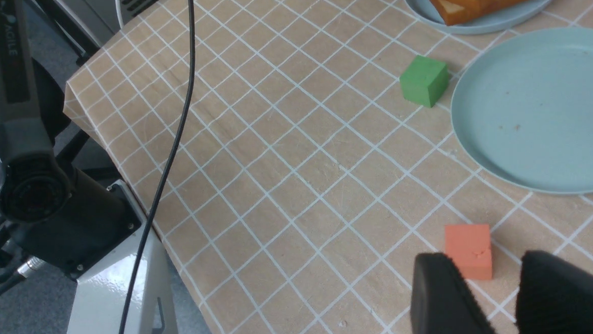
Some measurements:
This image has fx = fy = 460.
The depth of the point at 364,211 is 45.6 cm.
When the point at 346,49 and the point at 258,247 are compared by distance to the camera, the closer is the point at 258,247.
From where the picture was taken, the point at 224,62 is about 65.4 cm away.
Looking through the camera, the point at 34,131 is about 42.7 cm away.
Looking through the camera, the point at 518,114 is about 45.1 cm away.
Along the camera's viewing axis, the point at 44,142 is 43.2 cm out.
